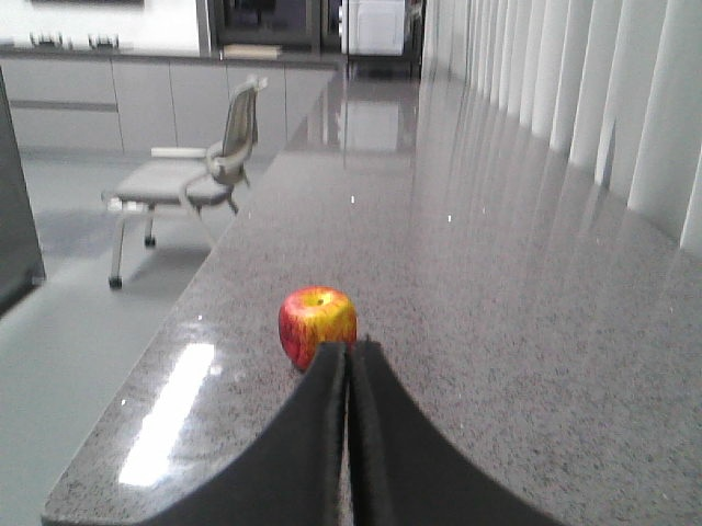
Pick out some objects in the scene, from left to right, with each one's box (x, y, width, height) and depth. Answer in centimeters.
- red and yellow apple: [279, 286, 77, 84]; 46.4 cm
- white vertical blind: [424, 0, 278, 256]; 104.4 cm

